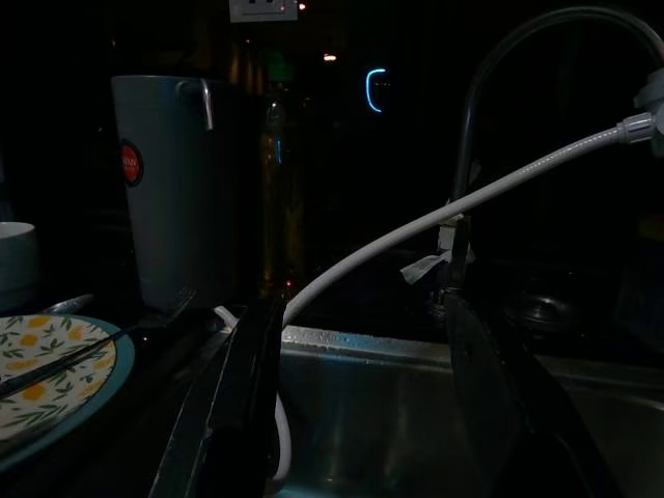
Point (160, 305) is at a depth of 46.3 cm.
The distance of point (644, 39) from point (255, 94) is about 35.6 cm.
The camera sees point (203, 135) at a depth of 41.7 cm.
The direct distance between point (501, 402) and point (426, 306) works out to 44.2 cm.
Looking through the camera, point (501, 402) is about 7.4 cm away.
Seen from the camera, point (644, 39) lies at a depth of 31.5 cm.
The actual distance between point (203, 135) and point (40, 316) is close to 22.7 cm.
The z-distance from the camera to point (40, 316) is 38.2 cm.
